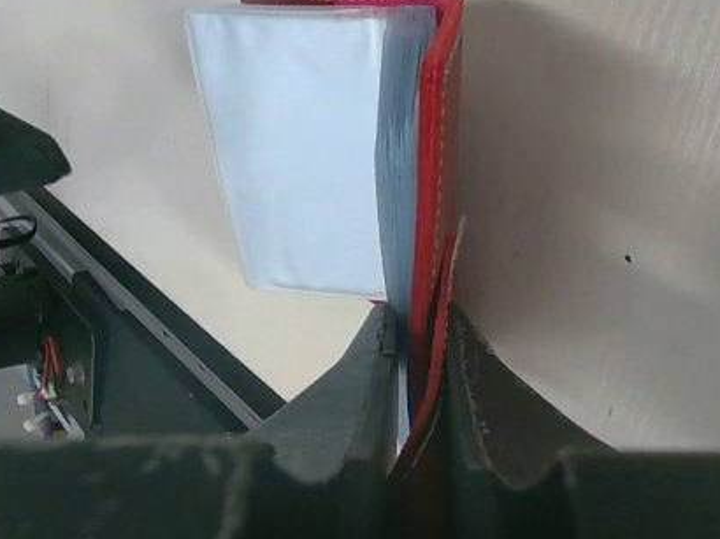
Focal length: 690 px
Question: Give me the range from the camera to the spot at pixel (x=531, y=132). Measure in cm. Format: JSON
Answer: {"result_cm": 17.6}

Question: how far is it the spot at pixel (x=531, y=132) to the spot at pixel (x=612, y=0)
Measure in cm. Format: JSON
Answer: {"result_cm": 3.8}

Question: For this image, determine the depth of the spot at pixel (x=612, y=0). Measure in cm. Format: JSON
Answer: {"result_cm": 15.4}

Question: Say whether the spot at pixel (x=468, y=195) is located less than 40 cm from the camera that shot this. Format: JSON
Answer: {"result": true}

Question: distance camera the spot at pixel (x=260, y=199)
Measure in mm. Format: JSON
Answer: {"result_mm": 216}

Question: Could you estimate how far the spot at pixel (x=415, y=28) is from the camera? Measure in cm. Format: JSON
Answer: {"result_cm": 16.5}

